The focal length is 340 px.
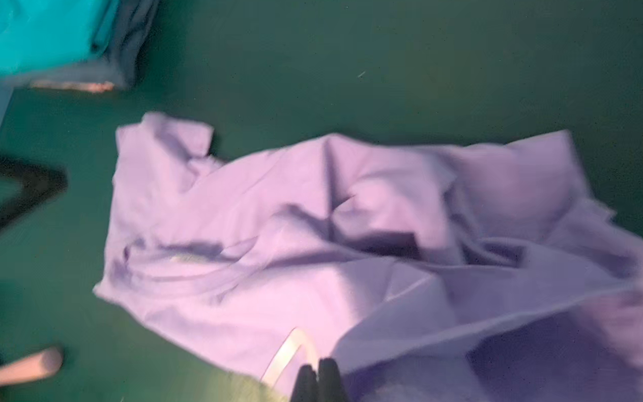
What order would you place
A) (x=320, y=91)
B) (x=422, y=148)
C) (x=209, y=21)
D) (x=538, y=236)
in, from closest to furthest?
(x=538, y=236) < (x=422, y=148) < (x=320, y=91) < (x=209, y=21)

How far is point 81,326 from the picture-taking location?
15.56 inches

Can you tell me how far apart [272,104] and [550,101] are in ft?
0.785

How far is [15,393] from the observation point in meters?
0.418

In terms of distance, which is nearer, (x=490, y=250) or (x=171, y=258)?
(x=490, y=250)

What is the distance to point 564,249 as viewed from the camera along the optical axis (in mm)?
229

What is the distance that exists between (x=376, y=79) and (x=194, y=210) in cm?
22.1

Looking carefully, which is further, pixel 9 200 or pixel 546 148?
pixel 546 148

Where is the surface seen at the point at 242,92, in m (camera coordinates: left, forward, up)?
(0.085, 0.366, 0.110)

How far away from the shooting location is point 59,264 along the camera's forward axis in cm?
42.9

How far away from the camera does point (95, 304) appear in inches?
15.44

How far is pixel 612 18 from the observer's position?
25.4 cm

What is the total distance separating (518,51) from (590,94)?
5.9cm

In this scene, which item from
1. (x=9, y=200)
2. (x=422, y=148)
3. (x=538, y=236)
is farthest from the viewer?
(x=422, y=148)

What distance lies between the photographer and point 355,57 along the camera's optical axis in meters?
0.324

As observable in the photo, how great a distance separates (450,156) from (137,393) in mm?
372

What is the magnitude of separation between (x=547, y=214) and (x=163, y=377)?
366mm

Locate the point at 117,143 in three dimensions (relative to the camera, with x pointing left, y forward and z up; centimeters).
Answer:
(25.3, 41.5, 6.7)

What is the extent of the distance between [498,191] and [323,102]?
0.169 metres

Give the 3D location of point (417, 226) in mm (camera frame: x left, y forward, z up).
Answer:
(-64, 233, -15)

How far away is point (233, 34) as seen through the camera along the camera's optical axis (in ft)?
1.263

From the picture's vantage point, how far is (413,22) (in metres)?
0.308

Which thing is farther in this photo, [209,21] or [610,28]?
[209,21]
